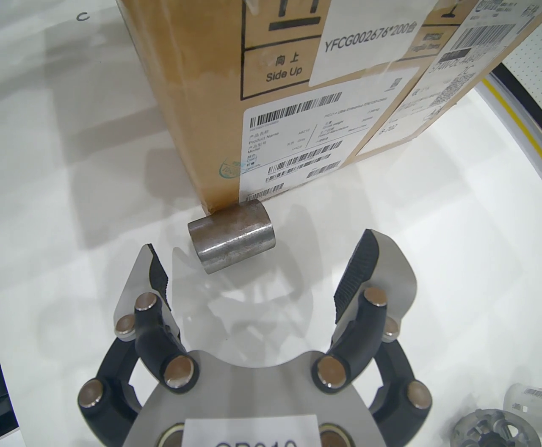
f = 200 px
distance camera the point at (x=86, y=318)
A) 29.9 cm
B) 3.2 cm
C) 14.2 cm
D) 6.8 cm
C
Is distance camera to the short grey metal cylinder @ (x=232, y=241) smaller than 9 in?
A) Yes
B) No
A
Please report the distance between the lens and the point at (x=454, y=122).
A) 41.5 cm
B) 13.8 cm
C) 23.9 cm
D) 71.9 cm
C
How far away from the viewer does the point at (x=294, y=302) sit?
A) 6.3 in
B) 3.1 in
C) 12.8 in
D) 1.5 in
A
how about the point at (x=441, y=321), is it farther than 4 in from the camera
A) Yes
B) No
A
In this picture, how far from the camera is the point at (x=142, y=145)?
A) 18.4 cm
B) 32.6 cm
A
